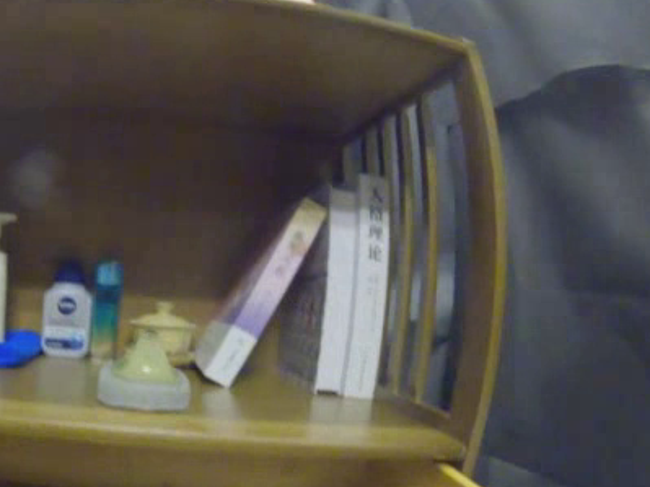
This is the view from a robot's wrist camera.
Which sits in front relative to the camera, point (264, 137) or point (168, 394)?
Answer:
point (168, 394)
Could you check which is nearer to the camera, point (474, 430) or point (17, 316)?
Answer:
point (474, 430)
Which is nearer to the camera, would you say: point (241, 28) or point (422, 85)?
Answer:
point (241, 28)
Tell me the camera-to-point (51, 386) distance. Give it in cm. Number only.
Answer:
39.8
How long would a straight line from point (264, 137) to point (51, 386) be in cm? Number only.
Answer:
49.0
